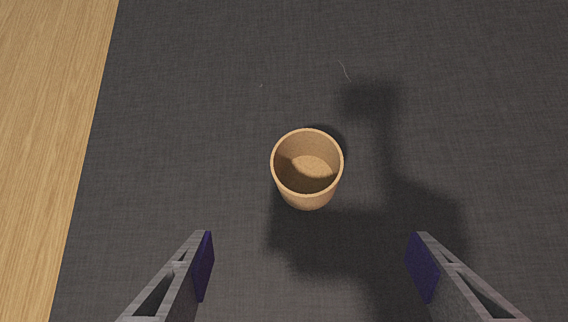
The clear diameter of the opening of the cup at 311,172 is 43 mm.
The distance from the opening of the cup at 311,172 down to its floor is 46 mm.
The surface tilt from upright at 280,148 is 1°.
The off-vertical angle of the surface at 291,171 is 90°.
